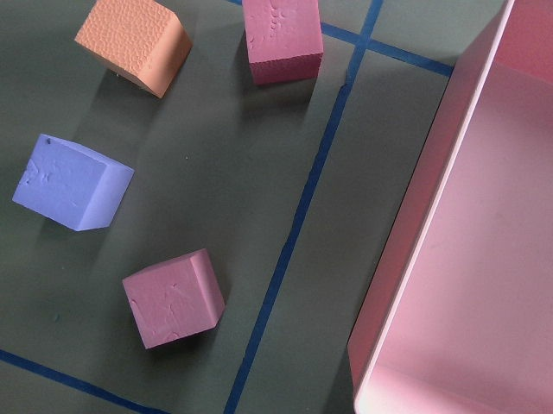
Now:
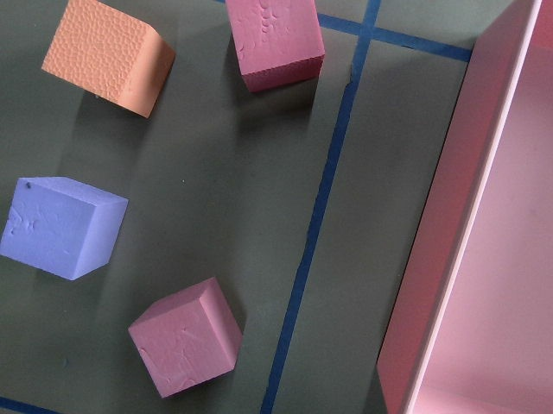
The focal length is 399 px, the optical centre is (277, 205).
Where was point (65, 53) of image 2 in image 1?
[97, 29]
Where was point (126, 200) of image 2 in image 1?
[133, 170]
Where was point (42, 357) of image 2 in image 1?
[35, 310]
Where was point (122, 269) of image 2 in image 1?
[121, 233]
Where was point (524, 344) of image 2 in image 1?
[484, 337]
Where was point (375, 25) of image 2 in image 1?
[371, 37]
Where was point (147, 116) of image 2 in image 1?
[160, 96]
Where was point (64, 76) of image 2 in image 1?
[93, 48]
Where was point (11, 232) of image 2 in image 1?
[27, 182]
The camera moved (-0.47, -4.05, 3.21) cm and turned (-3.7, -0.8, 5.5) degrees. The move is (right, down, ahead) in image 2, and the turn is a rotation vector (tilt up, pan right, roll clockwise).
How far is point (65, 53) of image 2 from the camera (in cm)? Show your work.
Match in image 1: (97, 29)
Lens distortion: small
Corrected for the turn = (97, 29) rotated by (3.7, 0.8, -5.5) degrees = (81, 17)
Disparity in y = 17 - 53 = -36 px
Pixels from centre = 17 - 205 = -188 px
Depth = (focal length × move down - pixels from centre × move ahead) / disparity = (399 × (-4.05) - (-188) × 3.21) / (-36) = (-1615.95 - (-603.48)) / (-36) = -1012.47 / (-36) = 28.1 cm
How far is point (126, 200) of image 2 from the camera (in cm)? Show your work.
Match in image 1: (133, 170)
Lens distortion: small
Corrected for the turn = (133, 170) rotated by (3.7, 0.8, -5.5) degrees = (134, 158)
Disparity in y = 158 - 200 = -42 px
Pixels from centre = 158 - 205 = -47 px
Depth = (focal length × move down - pixels from centre × move ahead) / disparity = (399 × (-4.05) - (-47) × 3.21) / (-42) = (-1615.95 - (-150.87)) / (-42) = -1465.08 / (-42) = 34.9 cm
